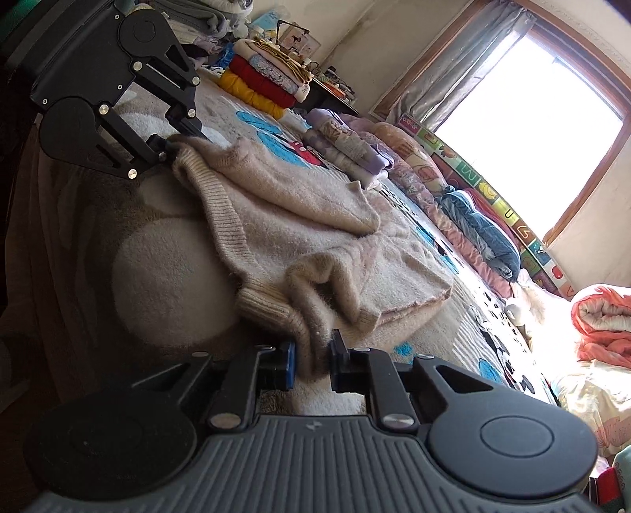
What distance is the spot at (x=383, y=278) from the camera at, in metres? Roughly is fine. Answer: About 0.26 m from the camera.
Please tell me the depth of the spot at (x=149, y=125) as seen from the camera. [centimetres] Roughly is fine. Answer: I'd say 24 cm.
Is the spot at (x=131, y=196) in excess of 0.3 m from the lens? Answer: no
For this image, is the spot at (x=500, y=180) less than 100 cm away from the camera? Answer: no
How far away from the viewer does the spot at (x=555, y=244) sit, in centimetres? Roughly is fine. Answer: I'd estimate 135 cm.
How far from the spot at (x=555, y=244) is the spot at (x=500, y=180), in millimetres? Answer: Somewhere around 545 mm.
